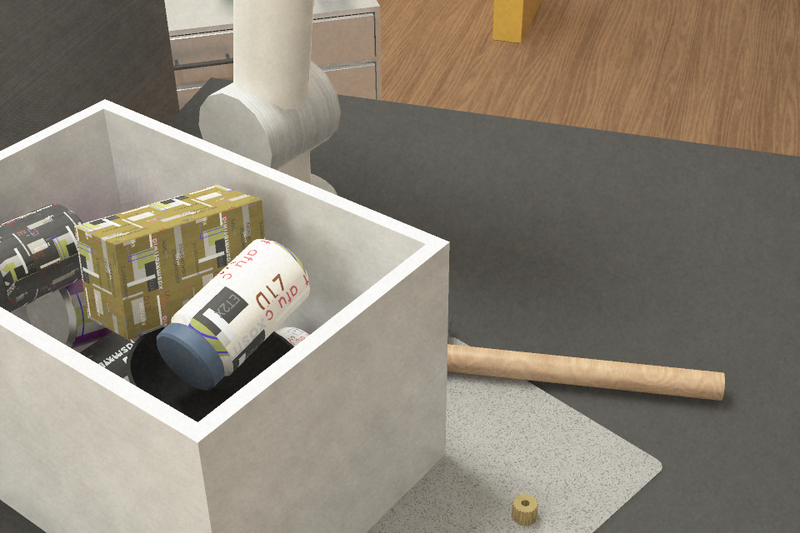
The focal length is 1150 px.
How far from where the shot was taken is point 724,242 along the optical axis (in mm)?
1236

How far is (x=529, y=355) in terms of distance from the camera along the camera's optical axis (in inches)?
41.24

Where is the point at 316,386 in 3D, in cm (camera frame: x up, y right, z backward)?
(-8.1, -5.6, -77.4)

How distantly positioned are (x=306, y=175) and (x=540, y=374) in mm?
345

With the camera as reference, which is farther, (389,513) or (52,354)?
(389,513)

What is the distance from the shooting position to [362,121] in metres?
1.46

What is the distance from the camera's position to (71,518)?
34.25 inches

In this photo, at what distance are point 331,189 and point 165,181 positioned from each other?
0.28 metres

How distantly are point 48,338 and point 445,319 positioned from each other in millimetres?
297

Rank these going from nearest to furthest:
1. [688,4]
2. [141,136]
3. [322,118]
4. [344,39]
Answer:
[141,136] → [322,118] → [344,39] → [688,4]

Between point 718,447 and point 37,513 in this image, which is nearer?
point 37,513

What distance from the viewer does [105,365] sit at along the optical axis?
98.0 cm

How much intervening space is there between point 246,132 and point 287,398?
0.46 m

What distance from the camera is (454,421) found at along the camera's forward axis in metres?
1.01

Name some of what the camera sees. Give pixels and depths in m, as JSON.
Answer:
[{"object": "hammer", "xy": [585, 371], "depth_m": 1.034}, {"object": "gear", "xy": [524, 510], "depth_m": 0.911}]

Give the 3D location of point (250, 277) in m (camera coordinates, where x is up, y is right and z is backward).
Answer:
(-0.008, -0.110, -0.847)

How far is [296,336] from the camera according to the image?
969 millimetres

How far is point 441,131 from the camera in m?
1.44
